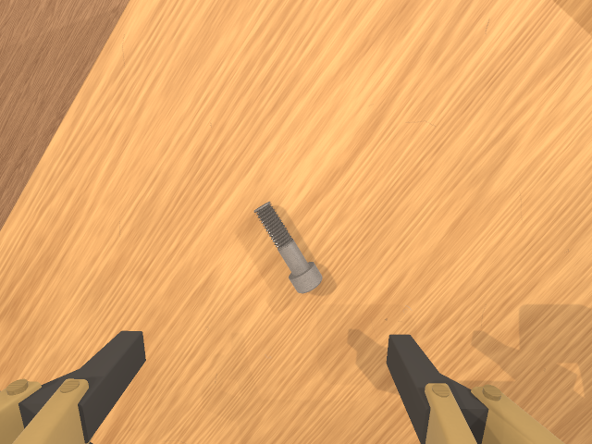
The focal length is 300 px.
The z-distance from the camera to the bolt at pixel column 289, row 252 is 24 centimetres.
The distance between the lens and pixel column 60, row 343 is 28 centimetres.
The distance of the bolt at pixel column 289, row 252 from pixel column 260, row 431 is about 19 centimetres.
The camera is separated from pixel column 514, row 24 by 23 centimetres.
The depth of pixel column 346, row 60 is 23 centimetres.
